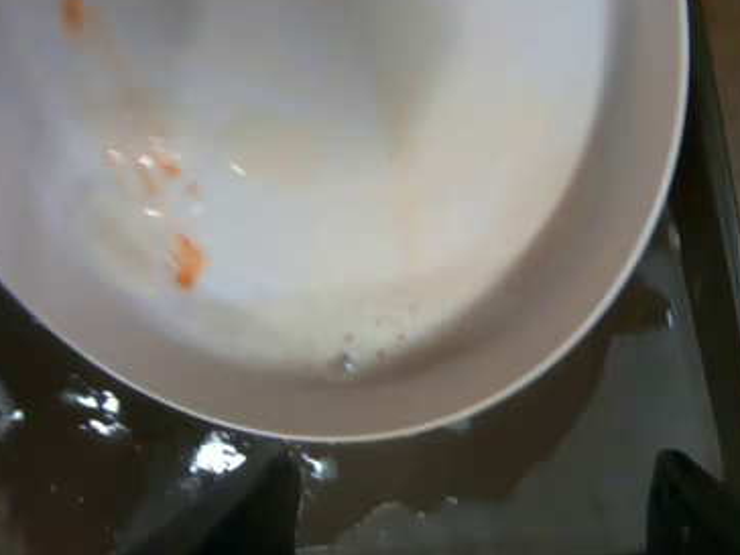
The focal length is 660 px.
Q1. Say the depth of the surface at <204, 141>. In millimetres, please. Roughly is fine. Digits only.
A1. 181

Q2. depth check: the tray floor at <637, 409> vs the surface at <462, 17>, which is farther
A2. tray floor at <637, 409>

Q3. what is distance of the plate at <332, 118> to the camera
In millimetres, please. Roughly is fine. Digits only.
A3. 167

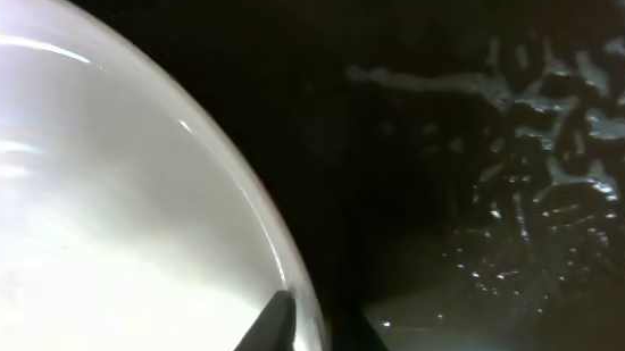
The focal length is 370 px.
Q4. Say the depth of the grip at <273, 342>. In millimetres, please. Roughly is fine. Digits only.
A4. 67

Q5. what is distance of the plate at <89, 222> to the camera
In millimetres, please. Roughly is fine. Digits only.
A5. 101

